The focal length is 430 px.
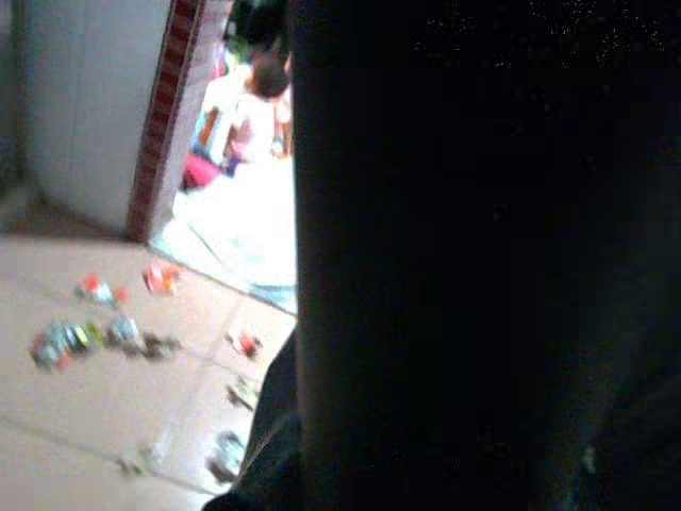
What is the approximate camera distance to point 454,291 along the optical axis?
2.24 inches

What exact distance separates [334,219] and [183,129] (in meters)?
1.09

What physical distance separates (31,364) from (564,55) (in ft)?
3.32

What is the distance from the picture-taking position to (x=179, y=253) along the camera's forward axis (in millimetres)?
1212

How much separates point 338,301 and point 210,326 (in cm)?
107.0

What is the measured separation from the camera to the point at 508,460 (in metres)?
0.07

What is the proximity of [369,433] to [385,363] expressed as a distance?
13 mm

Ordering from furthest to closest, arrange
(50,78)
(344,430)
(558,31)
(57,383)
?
(50,78)
(57,383)
(344,430)
(558,31)

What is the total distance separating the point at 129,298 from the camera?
1.03 m

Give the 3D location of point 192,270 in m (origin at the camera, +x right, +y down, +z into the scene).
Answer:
(-0.410, 0.057, 1.188)

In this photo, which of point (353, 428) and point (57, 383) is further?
point (57, 383)

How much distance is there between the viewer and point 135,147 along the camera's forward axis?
1.03 m

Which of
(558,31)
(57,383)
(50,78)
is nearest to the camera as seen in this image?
(558,31)

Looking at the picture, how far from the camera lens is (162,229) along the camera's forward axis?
1250 millimetres

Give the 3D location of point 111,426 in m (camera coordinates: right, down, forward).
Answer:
(-0.426, 0.327, 0.796)

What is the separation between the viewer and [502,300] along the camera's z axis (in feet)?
0.19

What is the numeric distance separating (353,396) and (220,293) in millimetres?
1153

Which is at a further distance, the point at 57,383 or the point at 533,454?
the point at 57,383

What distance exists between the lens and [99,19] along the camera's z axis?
899 mm

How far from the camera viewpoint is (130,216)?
1131mm

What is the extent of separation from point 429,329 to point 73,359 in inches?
38.98

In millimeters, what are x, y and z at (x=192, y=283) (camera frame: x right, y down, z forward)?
(-397, 89, 1150)

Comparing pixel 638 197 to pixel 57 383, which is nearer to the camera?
pixel 638 197
